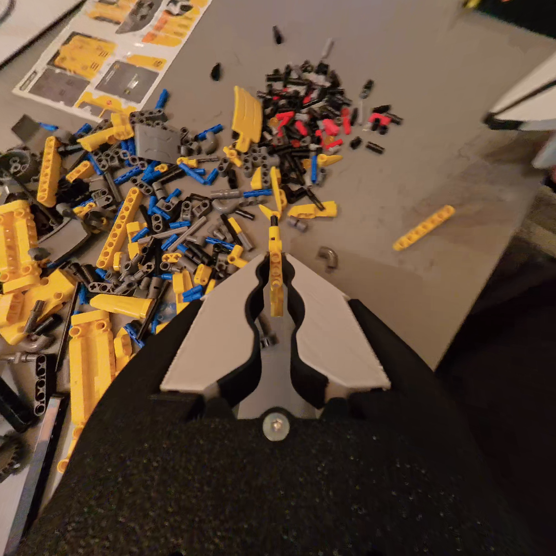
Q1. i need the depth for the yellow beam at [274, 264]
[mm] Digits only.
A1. 141

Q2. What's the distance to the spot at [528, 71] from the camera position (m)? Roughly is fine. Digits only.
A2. 0.22

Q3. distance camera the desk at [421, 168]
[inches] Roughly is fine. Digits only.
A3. 8

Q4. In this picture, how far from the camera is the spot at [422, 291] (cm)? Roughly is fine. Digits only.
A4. 18

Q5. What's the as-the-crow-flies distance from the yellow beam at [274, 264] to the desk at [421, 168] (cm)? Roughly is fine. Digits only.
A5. 17

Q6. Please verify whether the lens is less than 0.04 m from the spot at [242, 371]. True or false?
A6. False.

